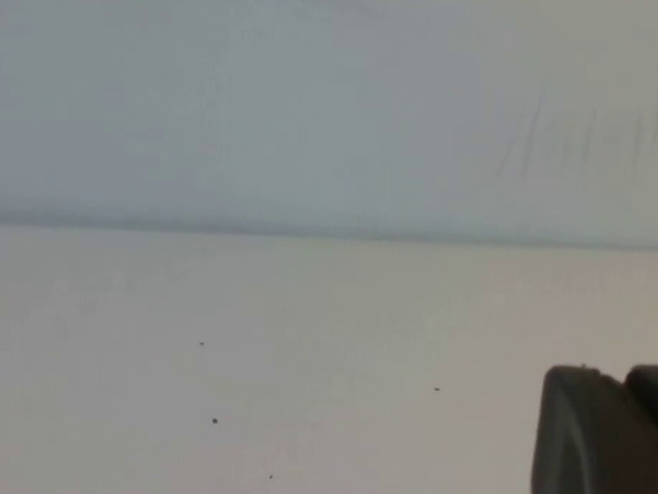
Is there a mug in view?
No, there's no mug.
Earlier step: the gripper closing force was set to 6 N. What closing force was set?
The closing force was set to 6 N.
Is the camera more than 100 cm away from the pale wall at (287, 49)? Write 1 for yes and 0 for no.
0
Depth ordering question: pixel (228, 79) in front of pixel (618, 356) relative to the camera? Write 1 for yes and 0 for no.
0
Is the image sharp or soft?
Rather soft and slightly blurry.
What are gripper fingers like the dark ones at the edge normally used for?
They are normally used for grasping and holding objects.
